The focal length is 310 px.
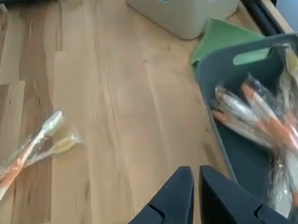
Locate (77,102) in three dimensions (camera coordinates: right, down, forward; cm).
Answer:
(-9.6, -1.3, 42.1)

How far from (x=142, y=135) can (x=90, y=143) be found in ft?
0.209

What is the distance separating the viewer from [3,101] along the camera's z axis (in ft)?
1.449

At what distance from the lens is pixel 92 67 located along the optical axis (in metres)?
0.461

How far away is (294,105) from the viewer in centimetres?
30.1

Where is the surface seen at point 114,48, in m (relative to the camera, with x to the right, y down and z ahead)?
(-0.053, -0.098, 0.483)

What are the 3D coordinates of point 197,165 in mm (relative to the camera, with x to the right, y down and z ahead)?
(54, 60, 333)

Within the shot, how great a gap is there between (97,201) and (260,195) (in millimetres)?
170

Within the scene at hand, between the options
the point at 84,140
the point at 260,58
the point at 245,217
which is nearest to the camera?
the point at 245,217

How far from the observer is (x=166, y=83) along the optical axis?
0.420 meters

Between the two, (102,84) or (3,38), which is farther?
(3,38)

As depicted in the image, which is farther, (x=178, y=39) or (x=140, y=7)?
(x=140, y=7)

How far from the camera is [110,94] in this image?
421 millimetres

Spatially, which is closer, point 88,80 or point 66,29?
point 88,80

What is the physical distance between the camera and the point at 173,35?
484mm

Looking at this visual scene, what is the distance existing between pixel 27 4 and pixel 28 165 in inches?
14.43

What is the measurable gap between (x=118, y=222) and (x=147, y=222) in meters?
0.260

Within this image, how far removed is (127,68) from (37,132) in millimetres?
152

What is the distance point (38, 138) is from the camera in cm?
37.7

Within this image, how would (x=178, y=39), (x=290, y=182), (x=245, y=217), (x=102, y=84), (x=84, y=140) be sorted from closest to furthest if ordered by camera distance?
(x=245, y=217), (x=290, y=182), (x=84, y=140), (x=102, y=84), (x=178, y=39)

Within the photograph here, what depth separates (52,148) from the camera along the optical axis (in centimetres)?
37.5

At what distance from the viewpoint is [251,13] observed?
1.583ft

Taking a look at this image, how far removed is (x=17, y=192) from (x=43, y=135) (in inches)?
2.87
